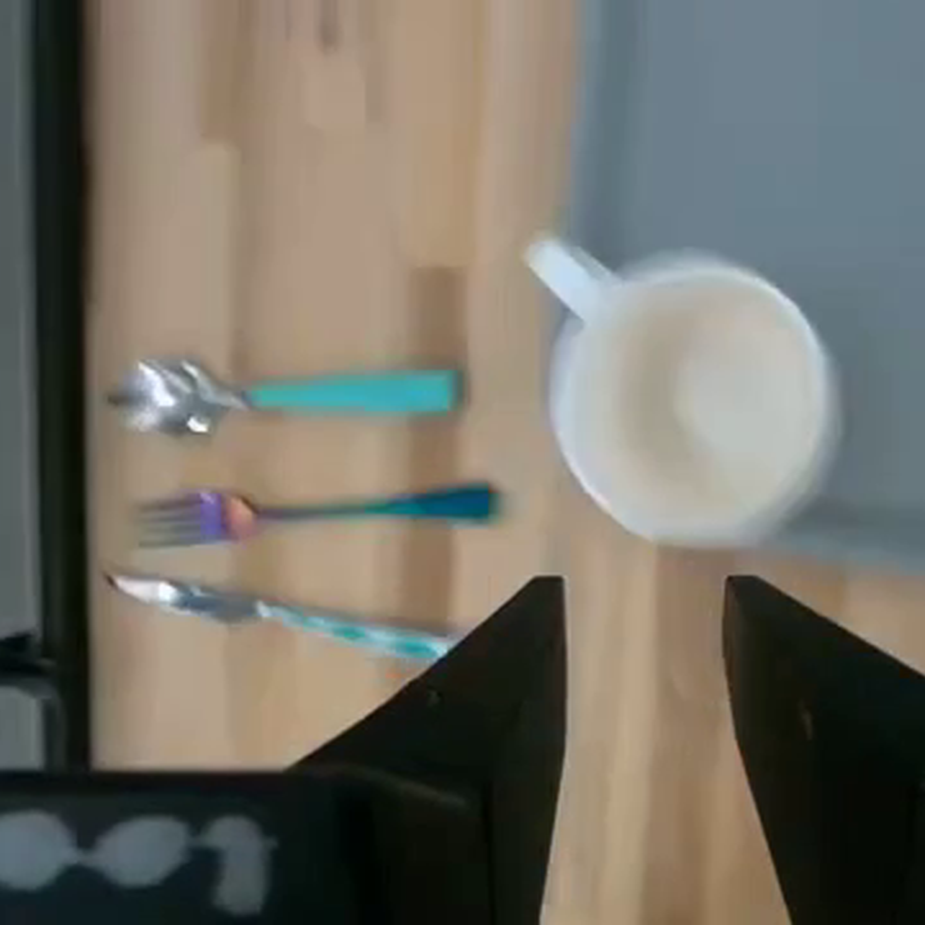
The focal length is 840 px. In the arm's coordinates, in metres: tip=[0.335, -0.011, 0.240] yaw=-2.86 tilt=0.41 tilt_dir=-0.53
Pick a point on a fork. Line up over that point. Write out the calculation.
Fork: at (196, 517)
Where the gripper would land: (776, 484)
Offset right in the image: about -0.299 m
Offset up in the image: about -0.023 m
Image right, in the arm's axes = (cos(yaw), sin(yaw)) = (cos(-2.86), sin(-2.86)) = (-0.961, -0.278)
Image up, in the arm's axes = (-sin(yaw), cos(yaw)) = (0.278, -0.961)
Move = offset right * image right + offset up * image up = -0.299 * (-0.961, -0.278) + (-0.023) * (0.278, -0.961) = (0.281, 0.105) m
Goal = tip + move = (0.335, -0.011) + (0.281, 0.105) = (0.616, 0.094) m
Length of the move = sqrt(0.281^2 + 0.105^2) = 0.300 m
Lined up before moving (within 0.02 m)? 0.300 >= 0.02, so no
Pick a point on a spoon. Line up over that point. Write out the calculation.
Spoon: at (173, 399)
Where the gripper would land: (776, 484)
Offset right in the image: about -0.297 m
Offset up in the image: about 0.040 m
Image right, in the arm's axes = (cos(yaw), sin(yaw)) = (cos(-2.86), sin(-2.86)) = (-0.961, -0.278)
Image up, in the arm's axes = (-sin(yaw), cos(yaw)) = (0.278, -0.961)
Move = offset right * image right + offset up * image up = -0.297 * (-0.961, -0.278) + 0.040 * (0.278, -0.961) = (0.297, 0.044) m
Goal = tip + move = (0.335, -0.011) + (0.297, 0.044) = (0.632, 0.033) m
Length of the move = sqrt(0.297^2 + 0.044^2) = 0.300 m
Lined up before moving (within 0.02 m)? 0.300 >= 0.02, so no
